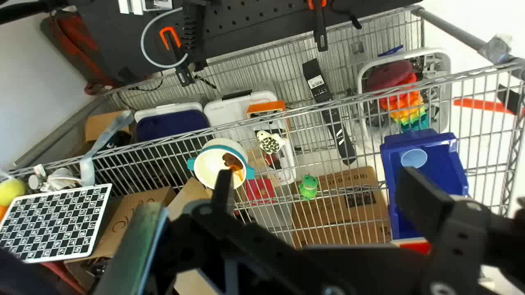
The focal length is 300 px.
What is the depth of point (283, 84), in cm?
124.6
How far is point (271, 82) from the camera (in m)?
1.246
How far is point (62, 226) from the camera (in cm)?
76.4
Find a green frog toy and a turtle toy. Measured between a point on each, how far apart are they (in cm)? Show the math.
Green frog toy: pixel (309, 185), depth ≈ 73.5 cm
Turtle toy: pixel (270, 140), depth ≈ 68.2 cm
Offset in the image plane ≈ 14.4 cm
Depth offset = 73.5 - 68.2 = 5.3 cm
Total distance = √(offset in the image plane² + depth offset²) = √(14.4² + 5.3²) = 15.3 cm
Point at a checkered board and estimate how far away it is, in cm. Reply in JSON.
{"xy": [50, 224], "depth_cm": 77.5}
